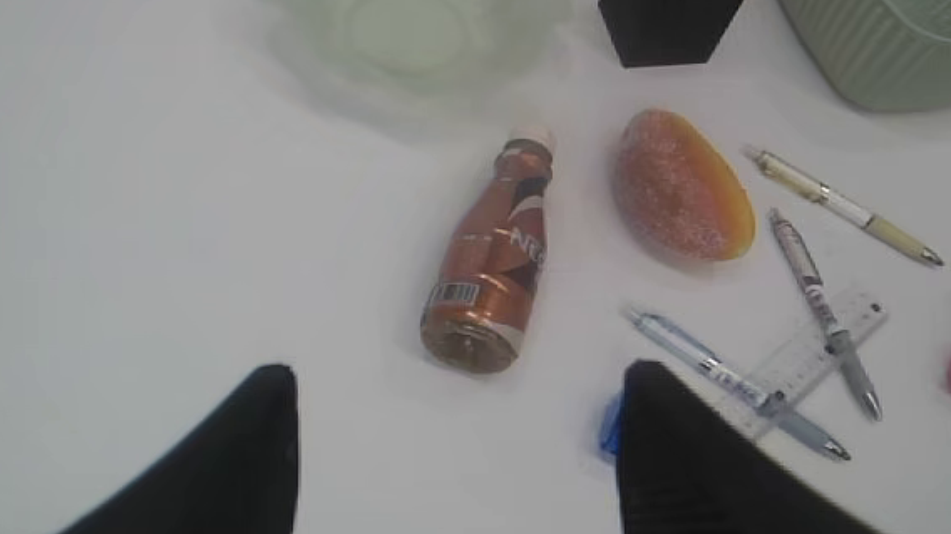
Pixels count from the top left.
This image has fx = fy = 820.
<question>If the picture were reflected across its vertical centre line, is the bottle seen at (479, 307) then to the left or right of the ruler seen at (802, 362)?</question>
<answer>right</answer>
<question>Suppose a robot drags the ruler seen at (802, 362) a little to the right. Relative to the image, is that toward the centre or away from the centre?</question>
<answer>away from the centre</answer>
